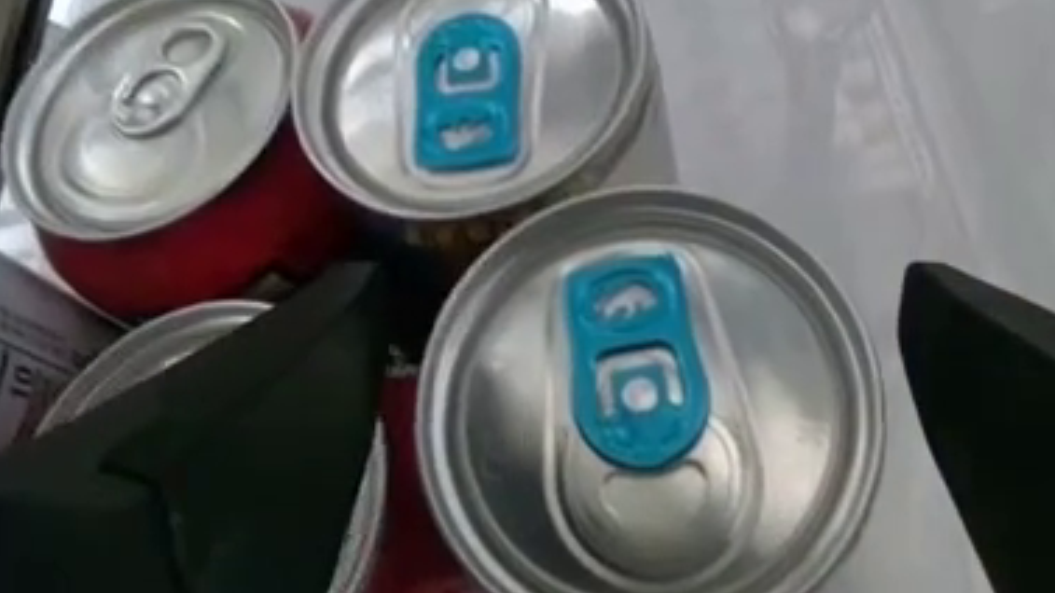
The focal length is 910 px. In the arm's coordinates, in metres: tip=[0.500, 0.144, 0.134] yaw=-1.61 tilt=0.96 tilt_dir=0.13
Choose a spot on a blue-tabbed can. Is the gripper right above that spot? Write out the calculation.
Blue-tabbed can: at (642, 404)
Where the gripper would land: (646, 317)
Offset right in the image ≈ -0.001 m
Offset up in the image ≈ -0.011 m
Image right, in the arm's axes = (cos(yaw), sin(yaw)) = (cos(-1.61), sin(-1.61)) = (-0.039, -0.999)
Image up, in the arm's axes = (-sin(yaw), cos(yaw)) = (0.999, -0.039)
Move = offset right · image right + offset up · image up = -0.001 · (-0.039, -0.999) + (-0.011) · (0.999, -0.039) = (-0.011, 0.001) m
Goal = tip + move = (0.500, 0.144) + (-0.011, 0.001) = (0.489, 0.145) m
Length of the move = √((-0.011)² + 0.001²) = 0.011 m
Lined up (within 0.02 m)? 0.011 < 0.02, so yes
